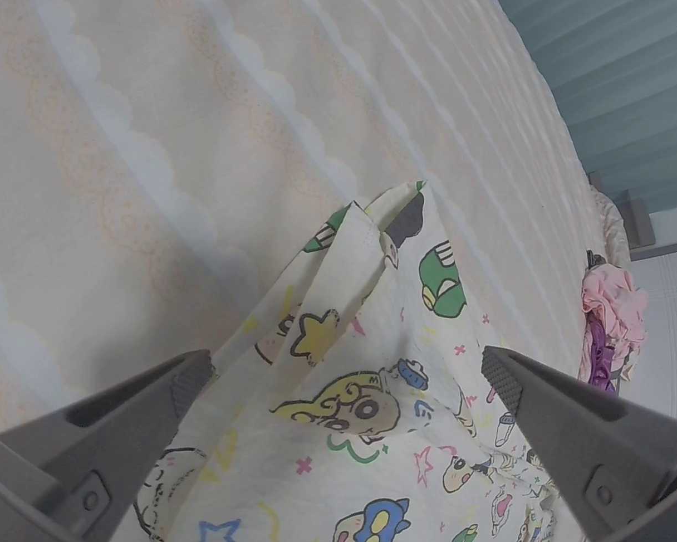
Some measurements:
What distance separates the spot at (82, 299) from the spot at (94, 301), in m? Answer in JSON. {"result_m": 0.005}
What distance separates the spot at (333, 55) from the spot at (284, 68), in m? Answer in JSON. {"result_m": 0.047}
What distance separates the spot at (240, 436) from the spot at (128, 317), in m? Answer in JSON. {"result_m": 0.057}
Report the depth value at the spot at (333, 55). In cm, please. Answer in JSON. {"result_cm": 15.8}
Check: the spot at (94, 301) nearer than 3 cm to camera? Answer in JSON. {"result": false}
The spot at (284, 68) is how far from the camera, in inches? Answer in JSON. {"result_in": 5.3}
